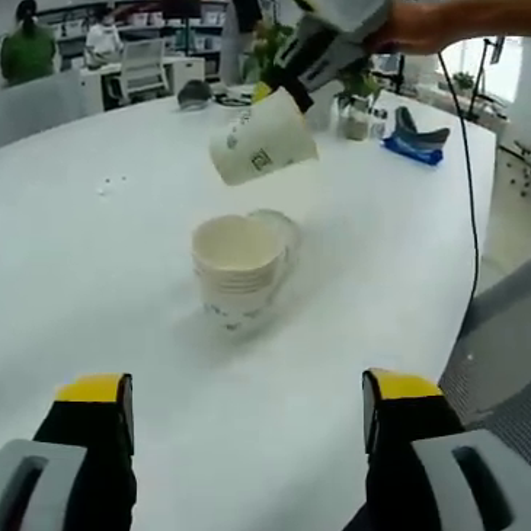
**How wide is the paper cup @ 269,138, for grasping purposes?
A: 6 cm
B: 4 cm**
A

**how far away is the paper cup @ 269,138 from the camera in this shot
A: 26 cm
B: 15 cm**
A

